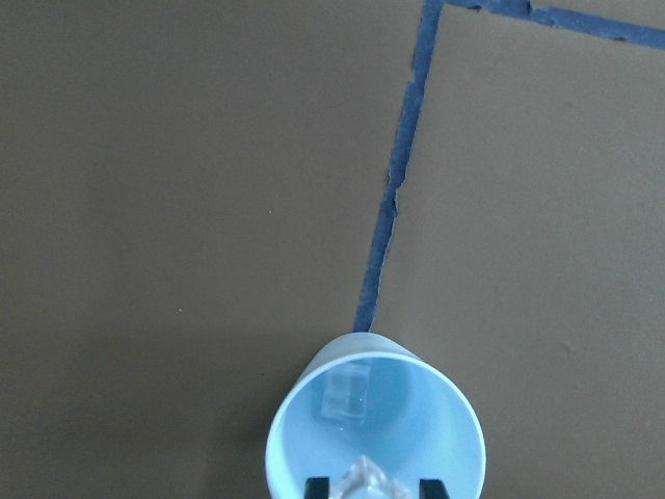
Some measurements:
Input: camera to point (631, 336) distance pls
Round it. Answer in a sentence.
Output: In this image, the depth of point (631, 336) is roughly 25 centimetres.
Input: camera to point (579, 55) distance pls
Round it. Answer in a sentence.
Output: In this image, the depth of point (579, 55) is roughly 24 centimetres.
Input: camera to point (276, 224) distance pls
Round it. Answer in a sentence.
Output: In this image, the depth of point (276, 224) is roughly 25 centimetres.
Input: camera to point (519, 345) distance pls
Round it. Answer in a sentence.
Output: In this image, the depth of point (519, 345) is roughly 25 centimetres.
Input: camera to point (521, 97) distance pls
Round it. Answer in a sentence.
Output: In this image, the depth of point (521, 97) is roughly 24 centimetres.
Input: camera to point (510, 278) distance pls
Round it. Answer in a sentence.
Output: In this image, the depth of point (510, 278) is roughly 25 centimetres.
